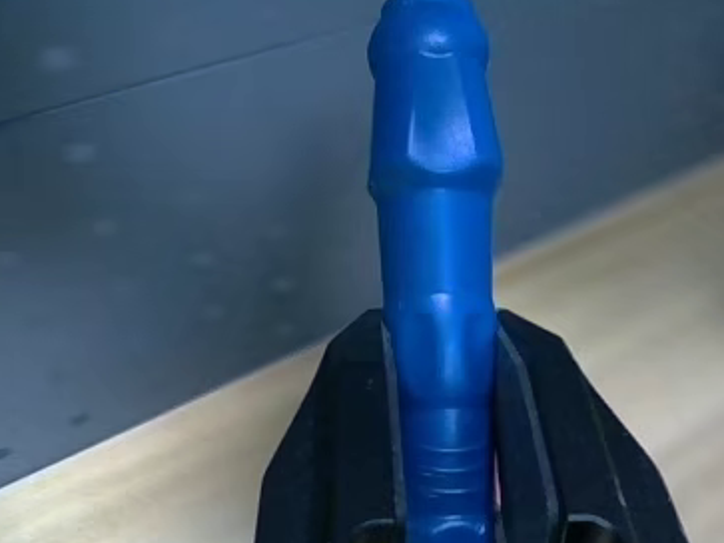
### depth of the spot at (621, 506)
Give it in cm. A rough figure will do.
About 8 cm.

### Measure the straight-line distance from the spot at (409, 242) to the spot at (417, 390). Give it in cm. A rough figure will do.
About 2 cm.

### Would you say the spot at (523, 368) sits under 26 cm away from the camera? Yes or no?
Yes.

